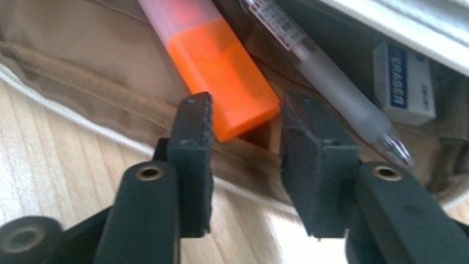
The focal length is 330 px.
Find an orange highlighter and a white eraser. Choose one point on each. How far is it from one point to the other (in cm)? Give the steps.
Orange highlighter: at (216, 63), depth ≈ 10.6 cm
White eraser: at (402, 81), depth ≈ 12.6 cm
Offset in the image plane ≈ 7.1 cm
Depth offset = 12.6 - 10.6 = 2.0 cm
Distance = √(offset in the image plane² + depth offset²) = √(7.1² + 2.0²) = 7.4 cm
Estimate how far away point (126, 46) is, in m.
0.138
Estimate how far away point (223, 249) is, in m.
0.116
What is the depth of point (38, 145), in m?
0.126
